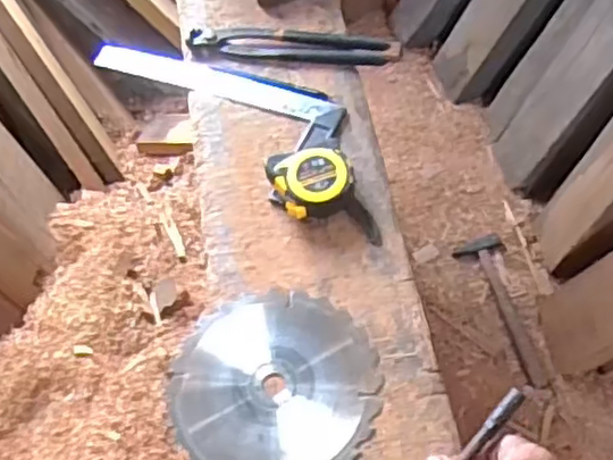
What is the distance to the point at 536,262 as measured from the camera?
1295mm

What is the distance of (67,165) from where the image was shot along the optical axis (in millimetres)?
1227

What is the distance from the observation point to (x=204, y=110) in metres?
0.776

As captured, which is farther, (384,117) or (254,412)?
(384,117)

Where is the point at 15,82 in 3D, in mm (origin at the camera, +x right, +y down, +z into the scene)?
(-465, -236, 1177)

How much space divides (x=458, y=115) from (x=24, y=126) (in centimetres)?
81.6

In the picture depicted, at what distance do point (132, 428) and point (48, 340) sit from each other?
0.582 ft

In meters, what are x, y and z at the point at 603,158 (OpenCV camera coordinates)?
(0.461, -0.111, 1.134)

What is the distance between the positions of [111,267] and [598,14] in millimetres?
838

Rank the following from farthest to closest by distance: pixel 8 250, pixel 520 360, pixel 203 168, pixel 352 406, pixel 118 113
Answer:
1. pixel 118 113
2. pixel 520 360
3. pixel 8 250
4. pixel 203 168
5. pixel 352 406

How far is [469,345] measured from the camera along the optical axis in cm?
121.3

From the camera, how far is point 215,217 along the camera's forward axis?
0.695 metres

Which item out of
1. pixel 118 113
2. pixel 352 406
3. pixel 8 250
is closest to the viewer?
pixel 352 406

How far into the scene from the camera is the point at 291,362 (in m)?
0.621

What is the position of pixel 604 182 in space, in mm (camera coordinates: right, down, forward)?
(462, -74, 1132)

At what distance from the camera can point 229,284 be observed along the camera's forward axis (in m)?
0.661

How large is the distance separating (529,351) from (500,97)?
499mm

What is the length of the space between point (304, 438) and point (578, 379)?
77.7 centimetres

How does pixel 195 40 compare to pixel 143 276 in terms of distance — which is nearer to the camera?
pixel 195 40

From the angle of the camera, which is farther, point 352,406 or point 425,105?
point 425,105

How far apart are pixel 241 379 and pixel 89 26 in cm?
97.3

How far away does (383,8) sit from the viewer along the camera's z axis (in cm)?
153.7

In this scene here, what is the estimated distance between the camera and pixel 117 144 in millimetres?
1343
